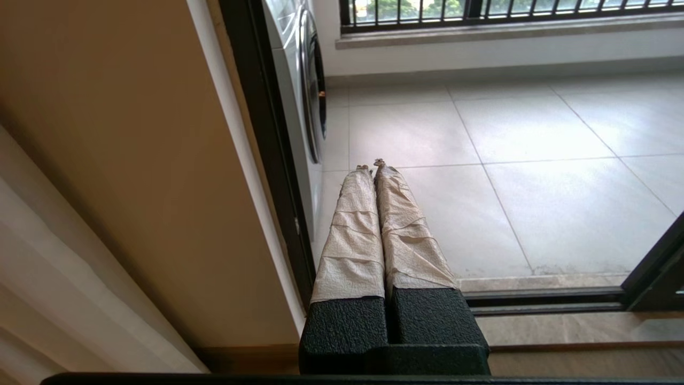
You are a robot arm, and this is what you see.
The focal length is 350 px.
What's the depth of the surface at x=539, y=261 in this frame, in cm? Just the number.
118.0
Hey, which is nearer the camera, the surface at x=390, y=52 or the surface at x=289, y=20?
surface at x=289, y=20
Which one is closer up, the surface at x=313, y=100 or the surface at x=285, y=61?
surface at x=285, y=61
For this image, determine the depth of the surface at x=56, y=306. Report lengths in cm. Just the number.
51.2
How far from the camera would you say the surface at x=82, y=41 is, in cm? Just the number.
40.6
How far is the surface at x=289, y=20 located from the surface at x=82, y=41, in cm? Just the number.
63.1
